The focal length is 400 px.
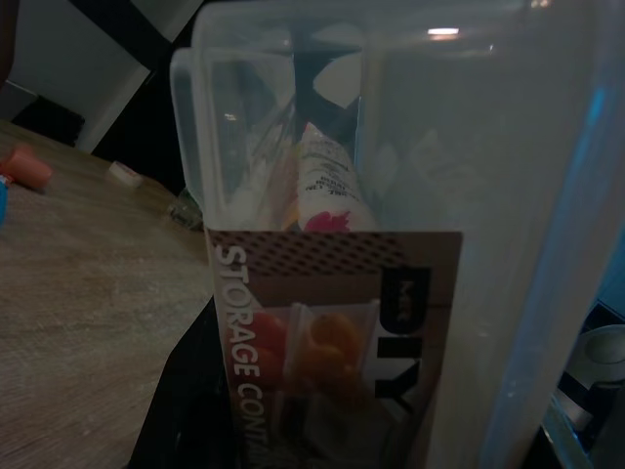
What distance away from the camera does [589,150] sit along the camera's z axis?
7.1 centimetres

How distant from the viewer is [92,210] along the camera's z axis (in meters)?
0.61

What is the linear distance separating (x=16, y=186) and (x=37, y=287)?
238 mm

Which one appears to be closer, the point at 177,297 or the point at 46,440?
the point at 46,440

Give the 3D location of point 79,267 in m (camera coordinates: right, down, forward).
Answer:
(-0.254, 0.036, 0.422)

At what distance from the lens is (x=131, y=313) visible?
410 millimetres

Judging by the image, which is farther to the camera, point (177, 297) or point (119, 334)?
point (177, 297)

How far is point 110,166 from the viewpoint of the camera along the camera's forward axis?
97.6 cm

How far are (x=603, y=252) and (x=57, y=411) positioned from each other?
0.29m

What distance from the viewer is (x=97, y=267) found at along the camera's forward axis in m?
0.45

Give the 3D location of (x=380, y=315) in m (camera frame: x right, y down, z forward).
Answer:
(0.011, 0.014, 0.067)

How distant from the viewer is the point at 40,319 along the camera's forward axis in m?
0.31

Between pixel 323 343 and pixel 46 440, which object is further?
pixel 46 440

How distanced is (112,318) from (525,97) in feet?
1.30

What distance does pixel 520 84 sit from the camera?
0.08 meters

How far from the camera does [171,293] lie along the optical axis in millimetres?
533

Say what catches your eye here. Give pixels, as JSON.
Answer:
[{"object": "white packet", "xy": [326, 186]}, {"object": "container wall", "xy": [468, 175]}]

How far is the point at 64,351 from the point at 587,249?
0.34 meters
